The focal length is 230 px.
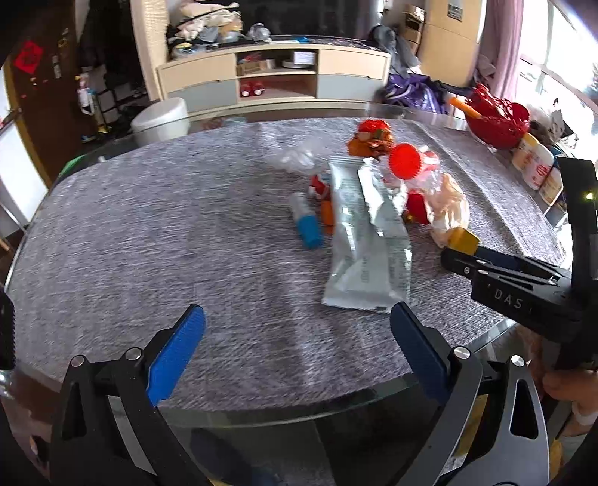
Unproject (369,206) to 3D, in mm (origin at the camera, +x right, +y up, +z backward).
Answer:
(55, 27, -176)

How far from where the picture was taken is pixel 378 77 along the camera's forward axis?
46.89 inches

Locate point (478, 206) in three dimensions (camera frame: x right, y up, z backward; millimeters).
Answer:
(251, 49, -250)

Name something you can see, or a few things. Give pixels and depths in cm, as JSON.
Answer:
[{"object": "TV cabinet", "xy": [276, 78], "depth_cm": 132.9}, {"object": "blue-capped tube", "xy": [306, 222], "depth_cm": 20.2}, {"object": "white stool", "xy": [161, 119], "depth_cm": 85.0}, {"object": "grey table mat", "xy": [157, 231], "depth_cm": 21.0}, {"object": "silver wrapper", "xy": [366, 243], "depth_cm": 18.2}]

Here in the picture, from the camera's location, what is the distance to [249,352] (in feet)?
0.478

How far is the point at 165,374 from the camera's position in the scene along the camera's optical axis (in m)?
0.065

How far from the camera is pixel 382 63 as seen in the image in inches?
43.71

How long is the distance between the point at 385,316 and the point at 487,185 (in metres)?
0.318

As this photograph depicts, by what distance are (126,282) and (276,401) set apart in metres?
0.171

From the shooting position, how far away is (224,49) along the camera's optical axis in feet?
3.163

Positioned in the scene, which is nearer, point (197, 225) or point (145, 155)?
point (197, 225)

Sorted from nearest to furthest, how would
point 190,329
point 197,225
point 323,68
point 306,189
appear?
point 190,329 < point 197,225 < point 306,189 < point 323,68

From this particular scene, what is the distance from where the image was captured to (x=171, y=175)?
0.270 m

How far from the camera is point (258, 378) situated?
13.4 cm

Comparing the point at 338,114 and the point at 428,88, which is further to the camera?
the point at 428,88

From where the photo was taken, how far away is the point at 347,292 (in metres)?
0.172

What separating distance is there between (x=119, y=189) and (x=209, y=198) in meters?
0.171

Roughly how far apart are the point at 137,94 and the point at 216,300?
195.1 centimetres
